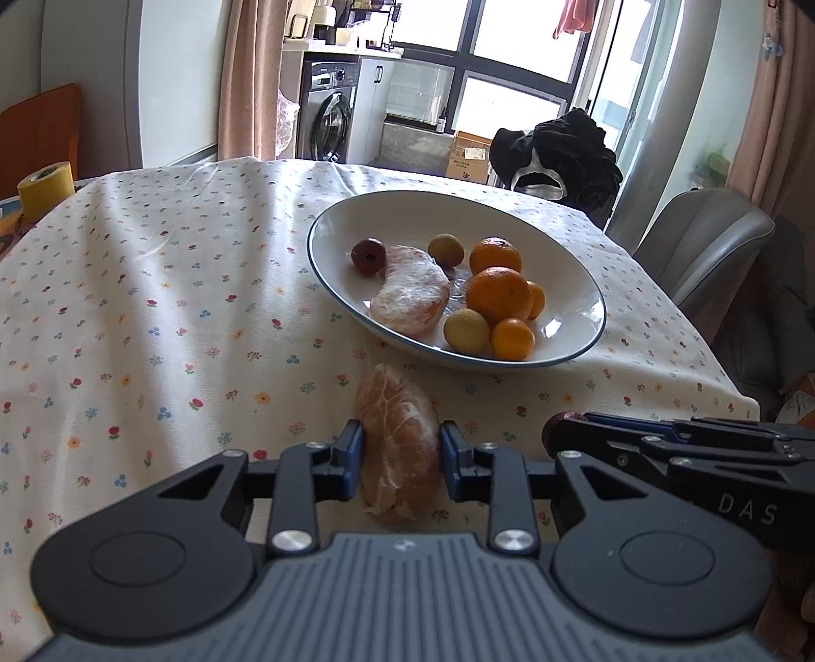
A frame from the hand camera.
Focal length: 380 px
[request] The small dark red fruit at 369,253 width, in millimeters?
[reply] 25
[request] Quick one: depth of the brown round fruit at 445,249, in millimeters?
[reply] 282
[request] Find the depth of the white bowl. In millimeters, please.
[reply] 239
